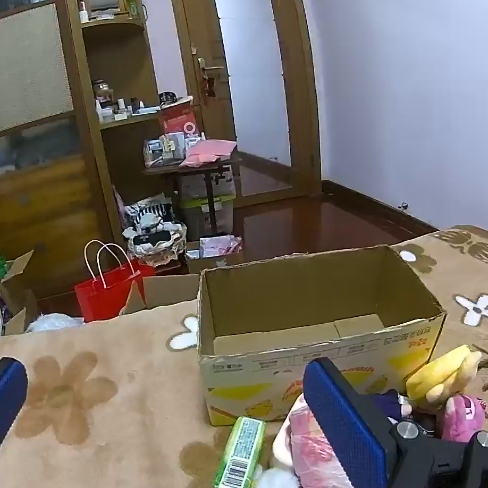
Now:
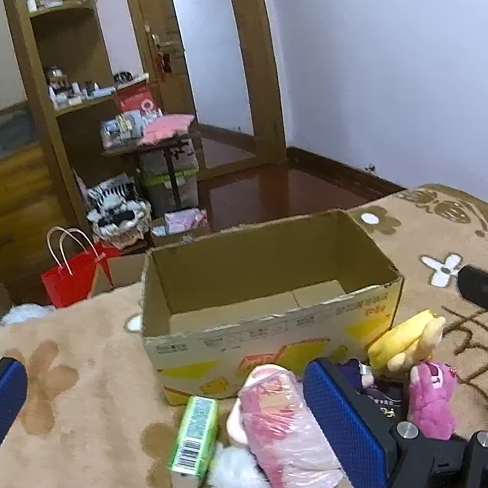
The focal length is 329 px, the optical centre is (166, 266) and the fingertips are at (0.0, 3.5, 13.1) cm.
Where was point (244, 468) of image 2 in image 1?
out of view
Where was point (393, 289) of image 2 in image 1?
[435, 324]
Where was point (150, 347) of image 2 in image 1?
[206, 365]
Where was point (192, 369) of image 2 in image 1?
[240, 391]
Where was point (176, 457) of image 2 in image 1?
[223, 476]
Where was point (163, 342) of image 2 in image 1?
[220, 360]
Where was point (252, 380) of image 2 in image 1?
[300, 403]
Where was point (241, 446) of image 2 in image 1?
[286, 468]
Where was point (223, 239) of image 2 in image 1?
[275, 265]
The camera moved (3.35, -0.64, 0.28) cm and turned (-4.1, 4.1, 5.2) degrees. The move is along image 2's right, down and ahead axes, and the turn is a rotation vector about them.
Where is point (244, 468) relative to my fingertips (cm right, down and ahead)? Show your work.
Match in image 1: out of view, so can't triangulate
Depth by eye ≈ 21.5 cm
Right of the camera ≈ 6.1 cm
Down from the camera ≈ 15.7 cm
Offset = (right, down, depth) - fingertips = (6.1, 15.7, 21.5) - (0.0, 3.5, 13.1) = (6.1, 12.2, 8.4) cm
Would closing now pinch that exact spot? no
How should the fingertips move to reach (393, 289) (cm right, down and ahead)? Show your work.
Match in image 1: (435, 324)
Lens distortion: too large to triangulate
Depth by eye ≈ 24.4 cm
Right of the camera ≈ 20.5 cm
Down from the camera ≈ 2.1 cm
Offset = (right, down, depth) - fingertips = (20.5, 2.1, 24.4) - (0.0, 3.5, 13.1) = (20.5, -1.4, 11.3) cm
Would closing now pinch that exact spot? no
